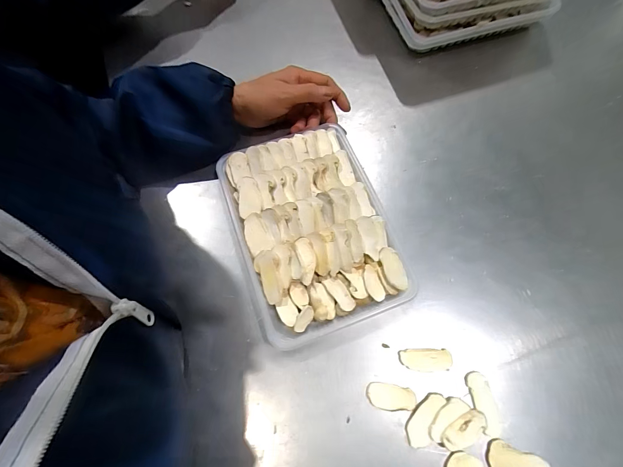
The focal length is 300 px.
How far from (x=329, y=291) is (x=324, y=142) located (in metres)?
0.180

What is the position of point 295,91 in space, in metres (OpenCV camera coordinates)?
(-0.018, -0.159, 0.337)

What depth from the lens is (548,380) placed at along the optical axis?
0.293 m

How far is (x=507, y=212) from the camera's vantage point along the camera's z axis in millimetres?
358

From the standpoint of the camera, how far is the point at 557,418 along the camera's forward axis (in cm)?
28.3

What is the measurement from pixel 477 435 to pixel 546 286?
17.3 centimetres

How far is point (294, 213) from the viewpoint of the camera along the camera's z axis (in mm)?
324

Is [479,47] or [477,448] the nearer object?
[477,448]

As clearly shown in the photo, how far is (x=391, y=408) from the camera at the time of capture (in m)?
0.287

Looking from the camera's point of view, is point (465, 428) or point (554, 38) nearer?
point (465, 428)

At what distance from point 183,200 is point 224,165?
0.348m

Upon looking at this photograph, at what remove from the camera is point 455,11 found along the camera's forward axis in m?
0.388

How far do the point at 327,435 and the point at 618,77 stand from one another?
24.01 inches

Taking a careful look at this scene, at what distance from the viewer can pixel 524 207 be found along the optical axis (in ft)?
1.180

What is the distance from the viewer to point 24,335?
0.495 ft

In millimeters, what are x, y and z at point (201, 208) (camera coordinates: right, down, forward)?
(-244, -55, 664)

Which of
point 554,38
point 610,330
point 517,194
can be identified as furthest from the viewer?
point 554,38

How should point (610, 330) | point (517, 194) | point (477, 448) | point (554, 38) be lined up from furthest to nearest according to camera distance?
point (554, 38)
point (517, 194)
point (610, 330)
point (477, 448)

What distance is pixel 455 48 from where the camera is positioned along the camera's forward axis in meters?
0.456

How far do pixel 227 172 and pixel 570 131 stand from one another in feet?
1.466

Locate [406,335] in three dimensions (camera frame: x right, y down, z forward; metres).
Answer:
(0.099, 0.106, 0.311)

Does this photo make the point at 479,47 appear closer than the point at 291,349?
No

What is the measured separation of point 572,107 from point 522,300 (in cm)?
28.8
